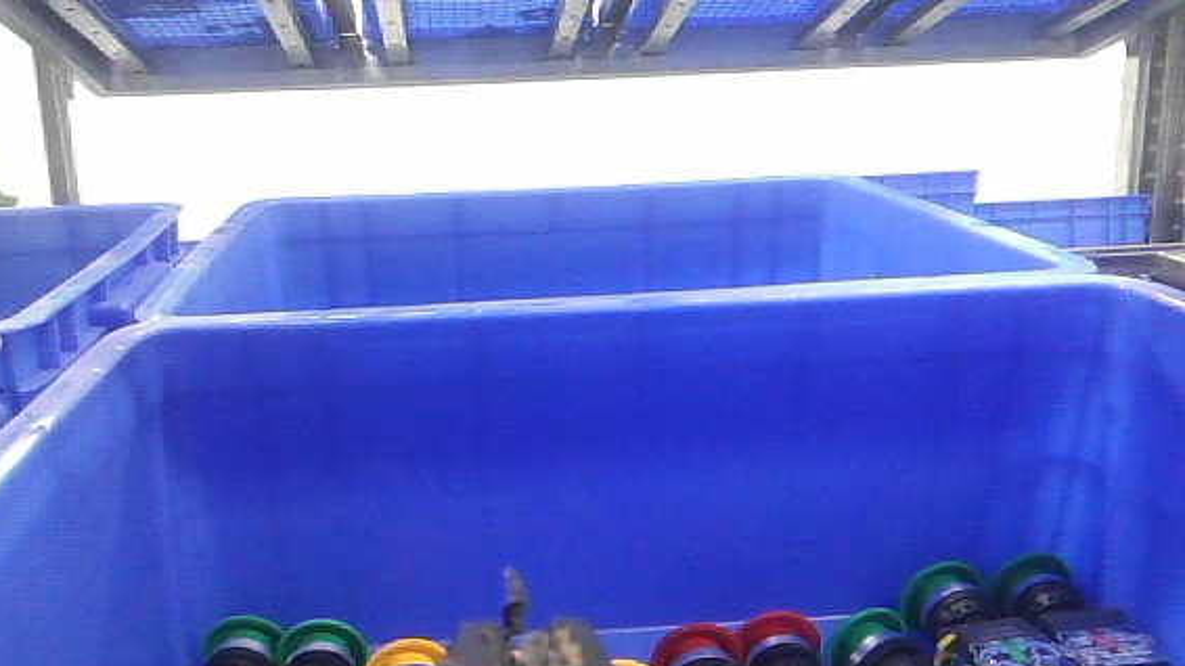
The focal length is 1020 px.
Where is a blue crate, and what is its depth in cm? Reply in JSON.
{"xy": [704, 235], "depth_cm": 74.0}
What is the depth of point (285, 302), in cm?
72.6
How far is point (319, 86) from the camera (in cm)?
196.3
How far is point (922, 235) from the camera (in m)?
0.60
